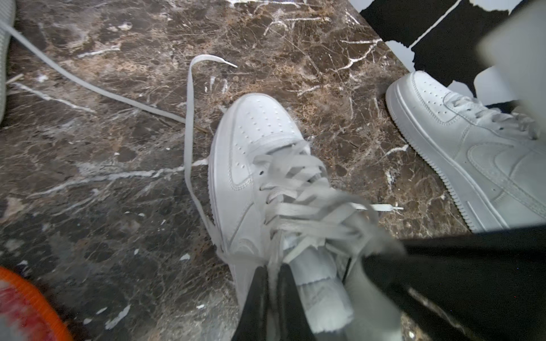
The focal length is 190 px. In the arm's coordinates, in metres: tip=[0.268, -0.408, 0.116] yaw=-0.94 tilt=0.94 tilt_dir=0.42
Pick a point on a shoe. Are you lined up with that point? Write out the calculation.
Shoe: pixel (254, 139)
Spot straight below the gripper: (239, 268)
Error right in the picture ≈ -0.002 m
Error up in the picture ≈ 0.096 m
Picture right, in the arm's axes = (cos(yaw), sin(yaw)) = (cos(-0.94), sin(-0.94)) = (0.590, -0.808)
Picture up, in the arm's axes = (-sin(yaw), cos(yaw)) = (0.808, 0.590)
Move = error right × picture right + error up × picture up = -0.002 × (0.590, -0.808) + 0.096 × (0.808, 0.590) = (0.076, 0.058) m
Goal = tip + move = (0.268, -0.408) + (0.076, 0.058) = (0.344, -0.350) m
Distance to move = √(0.076² + 0.058²) = 0.096 m
Lined up (within 0.02 m)? 0.096 ≥ 0.02, so no
